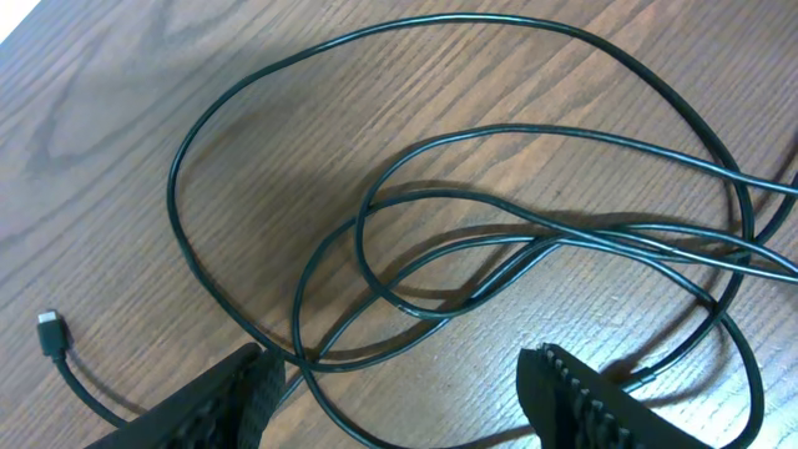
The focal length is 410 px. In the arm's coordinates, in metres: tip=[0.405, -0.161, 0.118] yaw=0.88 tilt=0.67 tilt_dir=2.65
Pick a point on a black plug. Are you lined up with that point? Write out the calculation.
Black plug: pixel (54, 338)
Going straight down, the gripper lands at: (434, 333)
Offset right in the image ≈ -0.227 m
Offset up in the image ≈ -0.008 m
Image right, in the arm's axes = (cos(yaw), sin(yaw)) = (cos(0.88), sin(0.88)) = (0.637, 0.771)
Image up, in the arm's axes = (-sin(yaw), cos(yaw)) = (-0.771, 0.637)
Move = offset right × image right + offset up × image up = -0.227 × (0.637, 0.771) + (-0.008) × (-0.771, 0.637) = (-0.138, -0.180) m
New position = tip + move = (0.405, -0.161) + (-0.138, -0.180) = (0.267, -0.341) m
Distance to move = √((-0.138)² + (-0.180)²) = 0.227 m
Lined up (within 0.02 m)? 0.227 ≥ 0.02, so no
